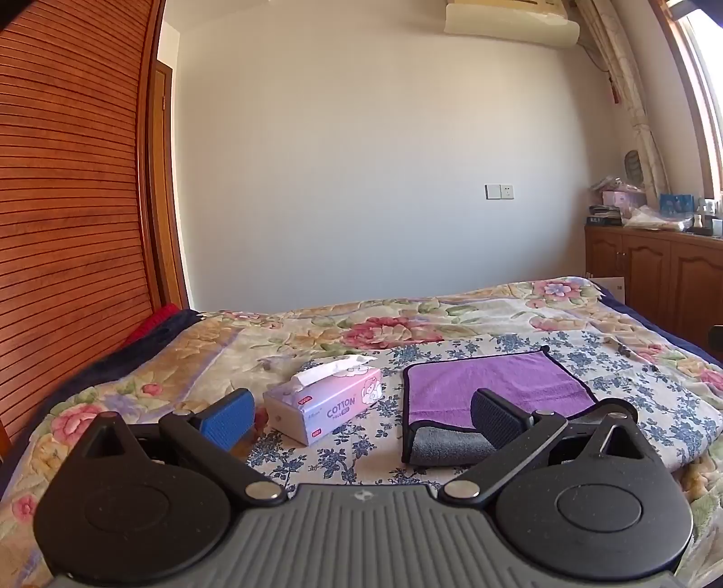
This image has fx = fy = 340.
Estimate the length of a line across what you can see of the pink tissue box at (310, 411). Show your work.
Actual size ≈ 17.7 cm
Edges: (268, 422), (382, 393)
Size in pixels = √((382 - 268)² + (422 - 393)²) = 118 px
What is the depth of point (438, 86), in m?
1.602
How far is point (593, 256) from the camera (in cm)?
170.2
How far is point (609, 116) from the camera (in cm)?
152.6
